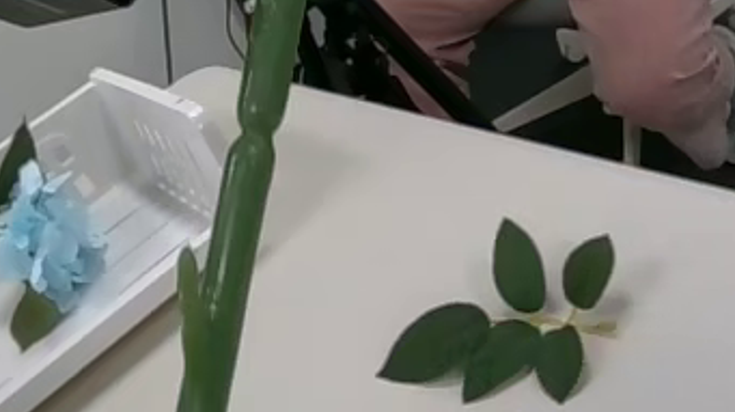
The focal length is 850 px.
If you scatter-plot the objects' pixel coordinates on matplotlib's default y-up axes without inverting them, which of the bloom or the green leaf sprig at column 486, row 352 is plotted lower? The bloom.
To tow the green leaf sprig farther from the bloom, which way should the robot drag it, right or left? Right.
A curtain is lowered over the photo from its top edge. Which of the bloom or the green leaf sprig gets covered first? The bloom.
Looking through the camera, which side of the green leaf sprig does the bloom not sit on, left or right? Right.
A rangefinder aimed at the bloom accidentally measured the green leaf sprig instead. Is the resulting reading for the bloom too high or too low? Too low.
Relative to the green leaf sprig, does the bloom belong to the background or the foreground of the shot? The background.
